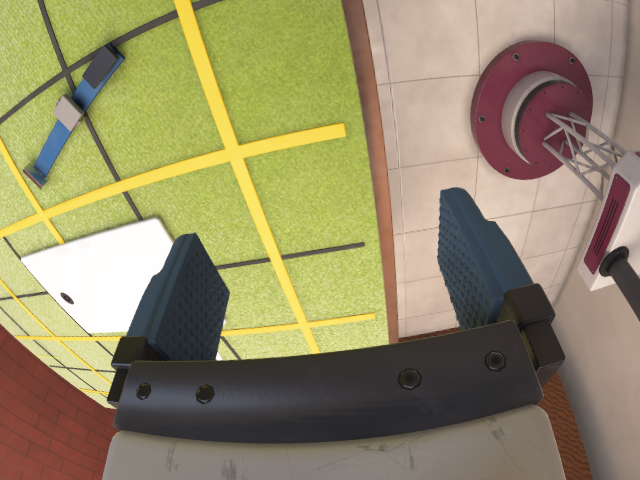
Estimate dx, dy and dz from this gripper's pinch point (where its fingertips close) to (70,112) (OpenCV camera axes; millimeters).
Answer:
(-270, -141, 132)

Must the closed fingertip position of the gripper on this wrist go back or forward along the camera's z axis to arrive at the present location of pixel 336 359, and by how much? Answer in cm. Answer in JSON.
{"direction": "back", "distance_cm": 6.7}

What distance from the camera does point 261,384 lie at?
0.207 feet

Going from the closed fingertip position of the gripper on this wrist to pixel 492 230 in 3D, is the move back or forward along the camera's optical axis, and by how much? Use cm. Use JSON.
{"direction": "back", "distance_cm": 4.0}

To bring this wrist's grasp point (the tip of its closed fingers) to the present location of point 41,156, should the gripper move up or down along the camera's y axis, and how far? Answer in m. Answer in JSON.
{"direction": "up", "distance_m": 0.112}

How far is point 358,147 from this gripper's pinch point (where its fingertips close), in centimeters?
23.1

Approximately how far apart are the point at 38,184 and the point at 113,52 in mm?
221

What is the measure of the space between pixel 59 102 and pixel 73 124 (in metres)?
0.031

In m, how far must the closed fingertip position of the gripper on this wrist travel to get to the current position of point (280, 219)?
0.272

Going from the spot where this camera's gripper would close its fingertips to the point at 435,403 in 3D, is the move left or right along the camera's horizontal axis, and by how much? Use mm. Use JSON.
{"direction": "right", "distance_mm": 20}

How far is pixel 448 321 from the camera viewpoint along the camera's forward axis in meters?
1.819

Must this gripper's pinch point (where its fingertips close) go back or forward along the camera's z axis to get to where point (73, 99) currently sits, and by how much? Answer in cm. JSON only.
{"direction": "forward", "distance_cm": 13.9}

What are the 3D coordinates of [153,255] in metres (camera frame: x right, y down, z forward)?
(-0.234, 0.022, 0.420)

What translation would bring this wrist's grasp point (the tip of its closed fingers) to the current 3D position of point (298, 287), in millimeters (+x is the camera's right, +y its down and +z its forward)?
(-32, 67, 348)

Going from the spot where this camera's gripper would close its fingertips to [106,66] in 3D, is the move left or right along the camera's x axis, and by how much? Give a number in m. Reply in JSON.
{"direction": "left", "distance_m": 0.210}

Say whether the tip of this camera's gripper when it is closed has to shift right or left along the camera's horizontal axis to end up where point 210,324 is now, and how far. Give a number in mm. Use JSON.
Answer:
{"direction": "left", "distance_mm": 45}

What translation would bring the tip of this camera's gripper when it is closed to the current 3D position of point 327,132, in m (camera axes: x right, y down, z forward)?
(0.007, -0.112, 0.190)

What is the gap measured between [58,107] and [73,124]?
0.093 feet

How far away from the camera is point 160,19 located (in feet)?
0.769

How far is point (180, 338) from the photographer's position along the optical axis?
0.100m
